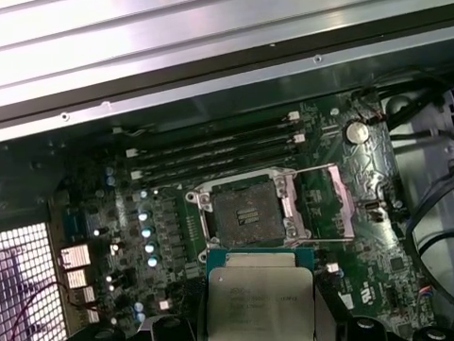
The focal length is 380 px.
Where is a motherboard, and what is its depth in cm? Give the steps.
Position in the image: (301, 175)
Endpoints: (59, 263), (407, 210)
Size in pixels = √((407 − 59)² + (263 − 210)²) = 352 px
True size ≈ 30.5 cm
Distance from the camera = focal length × true size ÷ size in pixels = 380 × 30.5 ÷ 352 = 32.9 cm
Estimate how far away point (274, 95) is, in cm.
30.4
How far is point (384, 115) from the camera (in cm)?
34.2
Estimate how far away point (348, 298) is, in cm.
33.3
